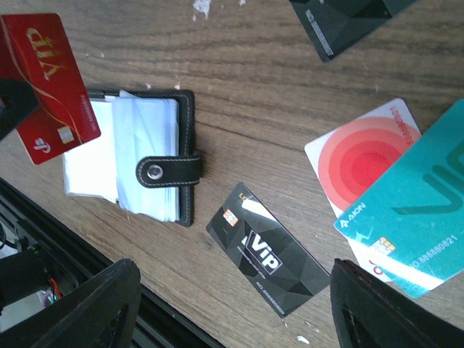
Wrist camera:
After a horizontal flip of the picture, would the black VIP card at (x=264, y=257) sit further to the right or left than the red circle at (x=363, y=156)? Right.
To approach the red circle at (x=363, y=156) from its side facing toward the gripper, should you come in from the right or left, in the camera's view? Left.
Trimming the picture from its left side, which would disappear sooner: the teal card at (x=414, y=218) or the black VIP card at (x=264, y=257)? The black VIP card.
